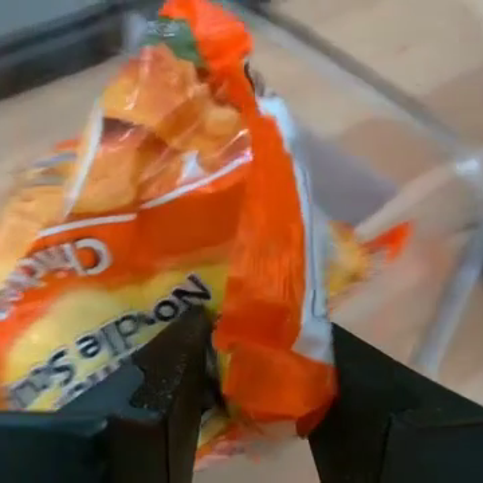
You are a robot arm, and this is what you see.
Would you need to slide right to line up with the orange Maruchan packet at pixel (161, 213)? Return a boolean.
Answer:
False
